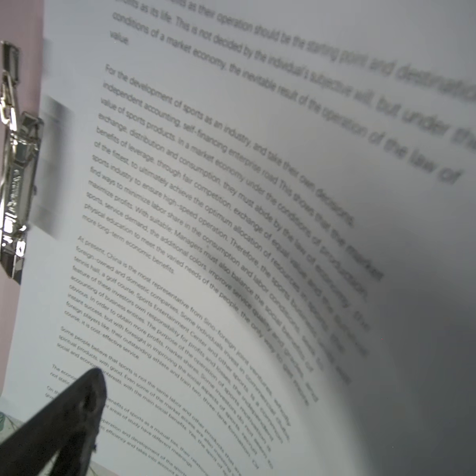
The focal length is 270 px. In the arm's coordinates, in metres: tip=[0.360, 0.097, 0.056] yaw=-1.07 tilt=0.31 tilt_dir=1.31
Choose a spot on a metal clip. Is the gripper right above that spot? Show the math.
Metal clip: at (14, 193)
Where the gripper would land: (257, 317)
Error right in the image ≈ -0.135 m
Error up in the image ≈ 0.055 m
Image right, in the arm's axes = (cos(yaw), sin(yaw)) = (cos(-1.07), sin(-1.07)) = (0.480, -0.877)
Image up, in the arm's axes = (-sin(yaw), cos(yaw)) = (0.877, 0.480)
Move = error right · image right + error up · image up = -0.135 · (0.480, -0.877) + 0.055 · (0.877, 0.480) = (-0.017, 0.145) m
Target = tip + move = (0.360, 0.097) + (-0.017, 0.145) = (0.343, 0.242) m
Distance to move = √((-0.017)² + 0.145²) = 0.146 m
Lined up (within 0.02 m)? 0.146 ≥ 0.02, so no
